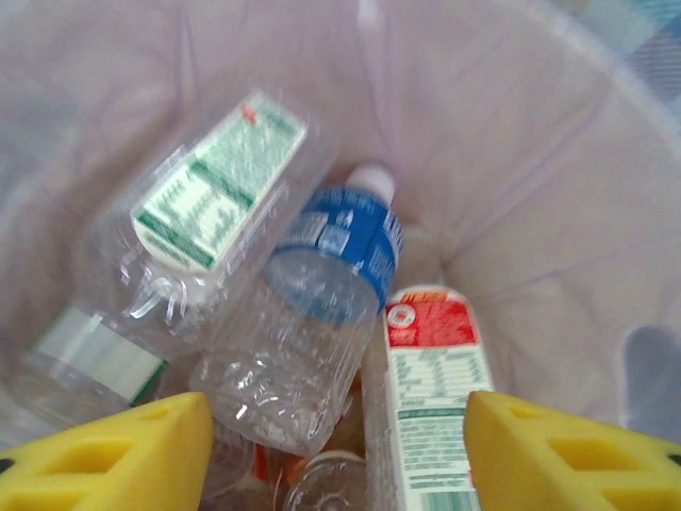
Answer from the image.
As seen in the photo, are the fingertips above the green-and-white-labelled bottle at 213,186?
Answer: No.
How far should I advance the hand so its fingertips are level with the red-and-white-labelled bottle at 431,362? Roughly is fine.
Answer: 8 centimeters.
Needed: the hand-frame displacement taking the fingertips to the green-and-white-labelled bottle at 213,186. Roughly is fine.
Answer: Left: 4 centimeters; up: 3 centimeters; forward: 8 centimeters.
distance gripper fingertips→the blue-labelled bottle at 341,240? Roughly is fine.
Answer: 11 centimeters.
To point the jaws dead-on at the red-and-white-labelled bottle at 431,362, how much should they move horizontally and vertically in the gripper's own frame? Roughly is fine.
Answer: Right: 4 centimeters; down: 5 centimeters.
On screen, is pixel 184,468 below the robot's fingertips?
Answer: Yes.
